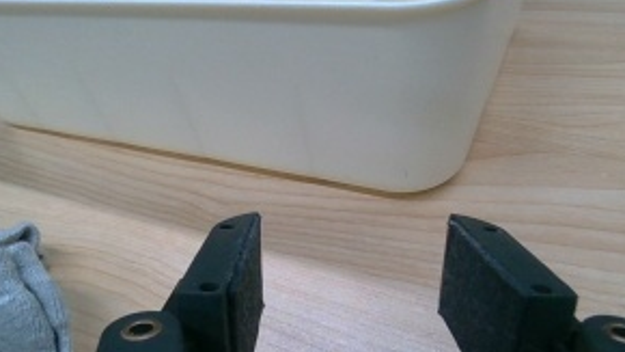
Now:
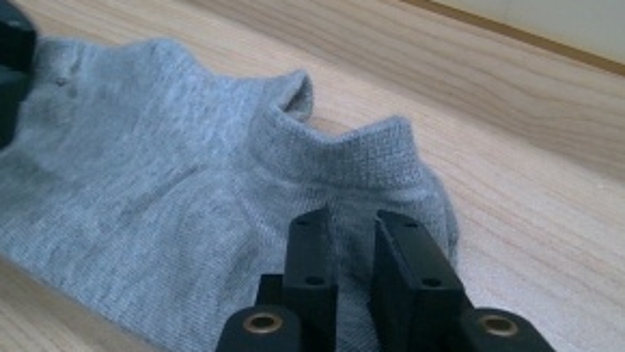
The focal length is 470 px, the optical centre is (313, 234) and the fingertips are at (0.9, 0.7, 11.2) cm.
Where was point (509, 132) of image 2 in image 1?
[200, 231]
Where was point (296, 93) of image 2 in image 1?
[21, 236]
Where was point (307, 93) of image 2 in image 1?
[31, 235]
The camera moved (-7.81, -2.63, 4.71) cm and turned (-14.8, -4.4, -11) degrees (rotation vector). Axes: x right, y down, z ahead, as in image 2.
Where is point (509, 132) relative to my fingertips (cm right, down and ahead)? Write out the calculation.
Match in image 1: (200, 231)
Lens distortion: small
With the camera's turn undone = (200, 231) rotated by (14.8, 4.4, 11) degrees = (248, 89)
Parallax in x = 248 - 509 = -261 px
Pixels from centre = 248 - 313 = -65 px
Depth = (focal length · move right - pixels from centre · move ahead) / parallax = (470 · (-7.81) - (-65) · 4.71) / (-261) = (-3670.7 - (-306.15)) / (-261) = -3364.55 / (-261) = 12.9 cm
Right of the camera = (x - centre x) · depth / focal length = (509 - 313) · 12.9 / 470 = 5.4 cm
Down from the camera = (y - centre y) · depth / focal length = (132 - 234) · 12.9 / 470 = -2.8 cm
Offset = (right, down, depth) - fingertips = (5.4, -2.8, 12.9) - (0.9, 0.7, 11.2) = (4.5, -3.5, 1.7) cm
Between the fingers? no
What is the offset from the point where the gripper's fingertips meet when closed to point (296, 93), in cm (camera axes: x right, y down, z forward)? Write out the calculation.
Match in image 1: (21, 236)
Lens distortion: small
With the camera's turn undone = (21, 236) rotated by (14.8, 4.4, 11) degrees = (73, 62)
Parallax in x = 73 - 296 = -223 px
Pixels from centre = 73 - 313 = -240 px
Depth = (focal length · move right - pixels from centre · move ahead) / parallax = (470 · (-7.81) - (-240) · 4.71) / (-223) = (-3670.7 - (-1130.4)) / (-223) = -2540.3 / (-223) = 11.4 cm
Right of the camera = (x - centre x) · depth / focal length = (296 - 313) · 11.4 / 470 = -0.4 cm
Down from the camera = (y - centre y) · depth / focal length = (93 - 234) · 11.4 / 470 = -3.4 cm
Offset = (right, down, depth) - fingertips = (-0.4, -3.4, 11.4) - (0.9, 0.7, 11.2) = (-1.3, -4.1, 0.2) cm
Between the fingers? no
